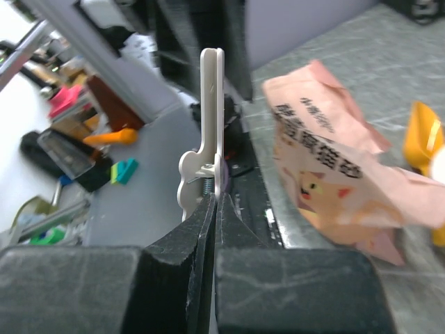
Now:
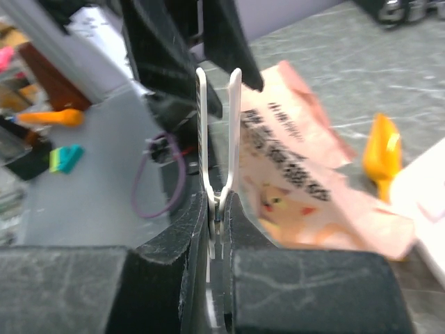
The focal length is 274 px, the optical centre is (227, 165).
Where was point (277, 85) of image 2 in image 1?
[308, 82]
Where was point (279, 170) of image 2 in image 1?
[312, 154]
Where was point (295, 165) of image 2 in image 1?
[325, 147]
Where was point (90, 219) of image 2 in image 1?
[144, 222]
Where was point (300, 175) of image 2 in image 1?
[331, 155]
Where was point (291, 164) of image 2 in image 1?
[322, 146]
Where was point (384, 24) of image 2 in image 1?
[418, 20]
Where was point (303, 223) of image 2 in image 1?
[340, 205]
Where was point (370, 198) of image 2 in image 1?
[405, 171]
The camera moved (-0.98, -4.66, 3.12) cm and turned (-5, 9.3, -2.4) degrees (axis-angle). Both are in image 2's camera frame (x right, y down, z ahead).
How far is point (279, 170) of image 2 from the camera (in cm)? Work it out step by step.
In image 1: (312, 154)
Lens distortion: small
Corrected for the turn = (312, 154) rotated by (5, -9.3, 2.4) degrees = (266, 133)
Shift in y = 133 - 170 = -37 px
Pixels from centre = 133 - 165 = -32 px
Depth = (focal length × move down - pixels from centre × move ahead) / shift = (274 × (-4.66) - (-32) × 3.12) / (-37) = (-1276.84 - (-99.84)) / (-37) = -1177 / (-37) = 31.8 cm
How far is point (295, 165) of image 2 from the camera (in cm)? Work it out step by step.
In image 1: (325, 147)
Lens distortion: small
Corrected for the turn = (325, 147) rotated by (5, -9.3, 2.4) degrees = (279, 127)
Shift in y = 127 - 165 = -38 px
Pixels from centre = 127 - 165 = -38 px
Depth = (focal length × move down - pixels from centre × move ahead) / shift = (274 × (-4.66) - (-38) × 3.12) / (-38) = (-1276.84 - (-118.56)) / (-38) = -1158.28 / (-38) = 30.5 cm
